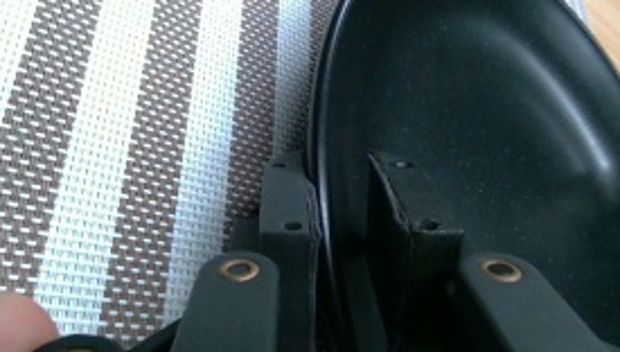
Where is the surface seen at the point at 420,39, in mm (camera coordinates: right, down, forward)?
(36, -45, 160)

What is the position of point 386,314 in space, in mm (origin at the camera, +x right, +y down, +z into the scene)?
(13, 24, 85)

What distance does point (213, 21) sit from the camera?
0.121m

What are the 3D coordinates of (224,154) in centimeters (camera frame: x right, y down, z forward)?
(-2.0, -0.5, 11.2)

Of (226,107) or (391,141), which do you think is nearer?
(226,107)

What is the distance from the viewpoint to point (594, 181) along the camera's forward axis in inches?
8.24

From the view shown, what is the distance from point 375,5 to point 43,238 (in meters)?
0.097

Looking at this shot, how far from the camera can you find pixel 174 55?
0.111m

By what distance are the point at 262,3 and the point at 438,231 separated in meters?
0.089

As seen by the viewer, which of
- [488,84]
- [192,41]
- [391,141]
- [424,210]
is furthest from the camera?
[488,84]

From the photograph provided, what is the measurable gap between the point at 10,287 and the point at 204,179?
0.138 feet

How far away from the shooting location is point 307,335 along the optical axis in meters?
0.076

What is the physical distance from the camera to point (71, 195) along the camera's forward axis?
89 millimetres

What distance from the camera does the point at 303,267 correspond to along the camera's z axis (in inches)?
2.88

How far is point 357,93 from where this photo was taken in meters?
0.125

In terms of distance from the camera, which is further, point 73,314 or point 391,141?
point 391,141

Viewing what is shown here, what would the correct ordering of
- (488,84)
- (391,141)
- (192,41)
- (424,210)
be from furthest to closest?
(488,84)
(391,141)
(192,41)
(424,210)

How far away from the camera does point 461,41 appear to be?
17.3 centimetres

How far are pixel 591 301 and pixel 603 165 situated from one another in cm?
6.2

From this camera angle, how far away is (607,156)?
21.2 centimetres

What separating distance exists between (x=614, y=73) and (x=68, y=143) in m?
0.213

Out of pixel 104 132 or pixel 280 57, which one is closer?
pixel 104 132

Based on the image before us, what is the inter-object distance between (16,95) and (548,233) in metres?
0.174
